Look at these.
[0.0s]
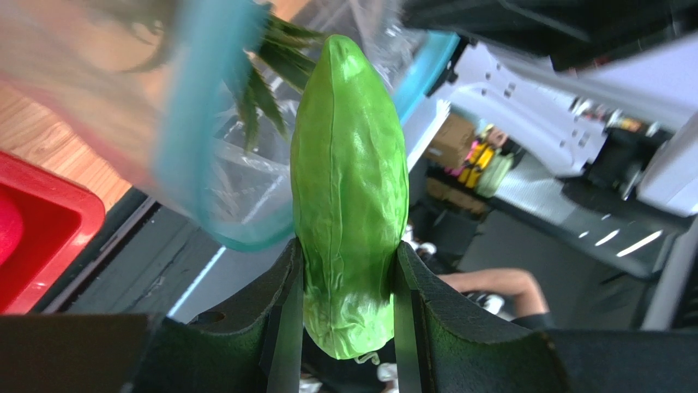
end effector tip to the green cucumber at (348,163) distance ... 0.047m
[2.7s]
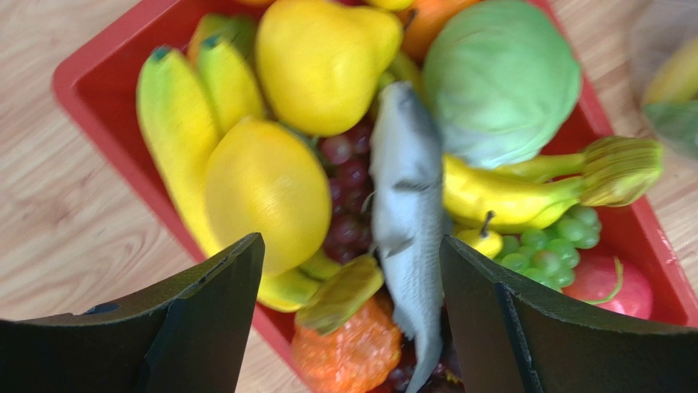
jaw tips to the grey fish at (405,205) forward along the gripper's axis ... 0.044m
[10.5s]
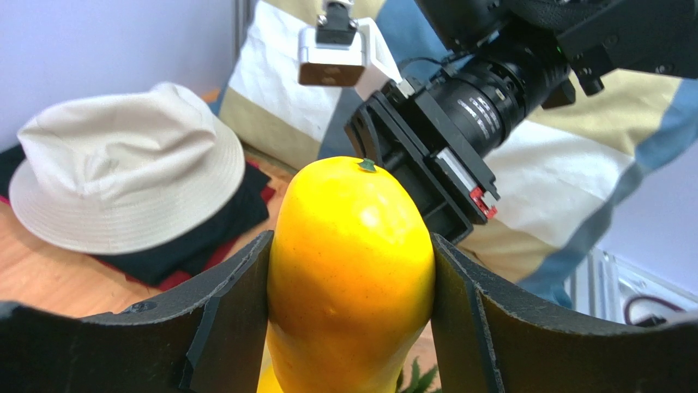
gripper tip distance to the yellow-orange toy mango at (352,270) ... 0.040m
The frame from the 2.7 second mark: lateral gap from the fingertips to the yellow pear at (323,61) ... left: 0.015m
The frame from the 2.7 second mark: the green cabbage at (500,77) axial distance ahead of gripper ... 0.084m
